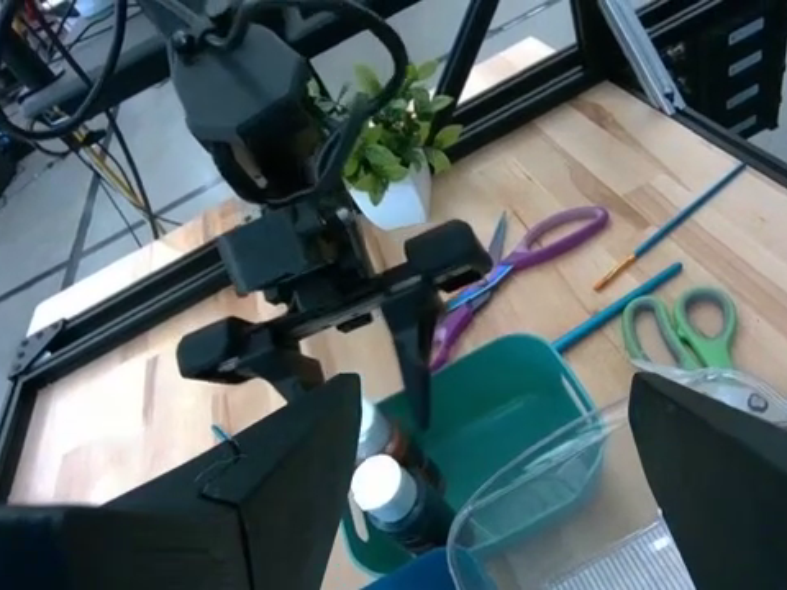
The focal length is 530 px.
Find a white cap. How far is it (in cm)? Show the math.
Position in the image: (384, 490)
Endpoints: (362, 510), (403, 469)
Apparent size = sqrt((403 - 362)^2 + (510 - 469)^2) = 58 px
Real size: about 2.7 cm
Depth = focal length * real size / apparent size = 530 * 2.7 / 58 = 24.7 cm
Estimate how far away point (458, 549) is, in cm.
23.2
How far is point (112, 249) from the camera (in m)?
2.744
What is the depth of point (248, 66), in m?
0.264
